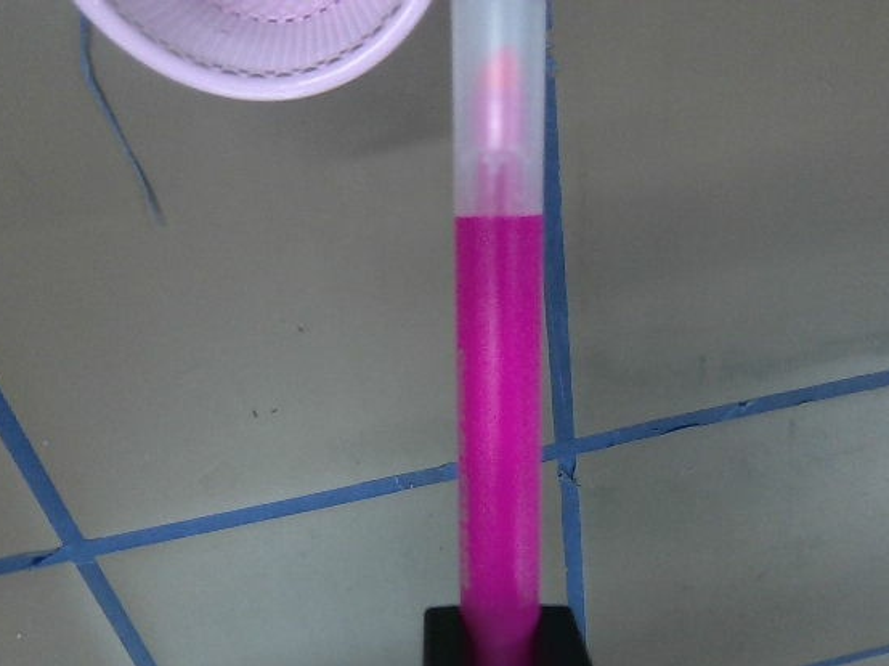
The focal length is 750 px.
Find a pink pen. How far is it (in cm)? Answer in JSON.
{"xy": [498, 32], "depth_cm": 11.8}
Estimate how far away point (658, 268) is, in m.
0.325
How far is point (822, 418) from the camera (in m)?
0.386
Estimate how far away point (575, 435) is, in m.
0.367
